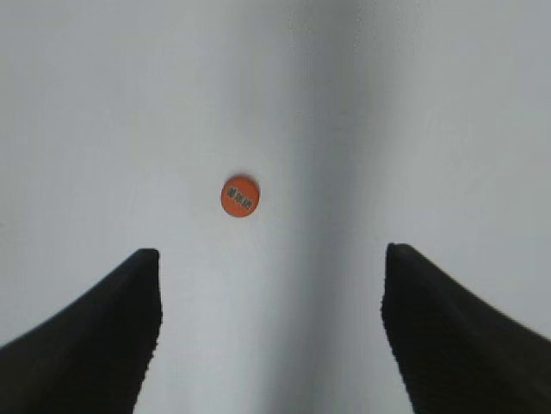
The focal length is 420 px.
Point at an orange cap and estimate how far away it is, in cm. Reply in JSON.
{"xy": [239, 191], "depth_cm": 32.3}
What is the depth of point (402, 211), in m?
0.333
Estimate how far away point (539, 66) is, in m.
0.316
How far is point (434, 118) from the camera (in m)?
0.321
